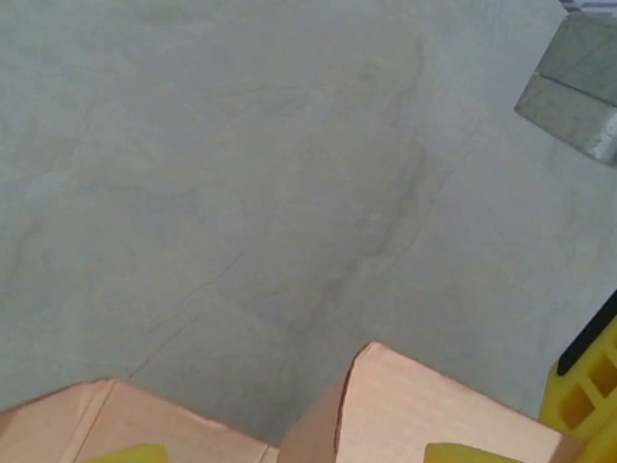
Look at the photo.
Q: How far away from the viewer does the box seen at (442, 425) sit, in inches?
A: Around 4.9 inches.
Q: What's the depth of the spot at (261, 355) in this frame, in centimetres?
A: That's 21.7 centimetres.
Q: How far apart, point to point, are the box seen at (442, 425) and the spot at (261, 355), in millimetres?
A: Looks like 105 millimetres.
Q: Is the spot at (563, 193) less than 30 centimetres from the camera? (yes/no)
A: no
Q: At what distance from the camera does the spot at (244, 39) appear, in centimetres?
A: Somewhere near 29.6 centimetres.
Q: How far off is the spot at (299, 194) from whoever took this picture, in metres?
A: About 0.266 metres from the camera.
